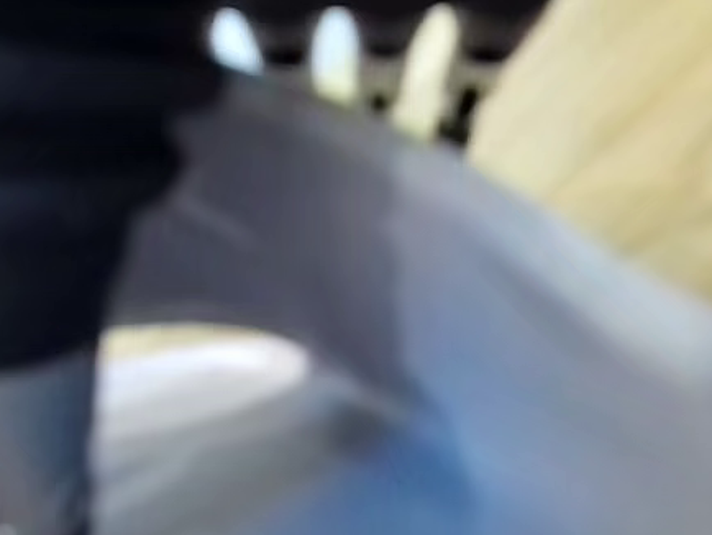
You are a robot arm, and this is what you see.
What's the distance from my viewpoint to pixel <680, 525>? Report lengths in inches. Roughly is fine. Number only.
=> 5
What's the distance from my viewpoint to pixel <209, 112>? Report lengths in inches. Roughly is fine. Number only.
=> 4
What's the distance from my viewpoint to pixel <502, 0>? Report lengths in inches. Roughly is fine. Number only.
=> 3
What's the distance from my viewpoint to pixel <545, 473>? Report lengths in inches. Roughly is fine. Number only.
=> 5
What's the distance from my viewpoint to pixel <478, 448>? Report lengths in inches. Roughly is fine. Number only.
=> 5
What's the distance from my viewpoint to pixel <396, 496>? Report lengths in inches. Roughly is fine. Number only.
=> 6
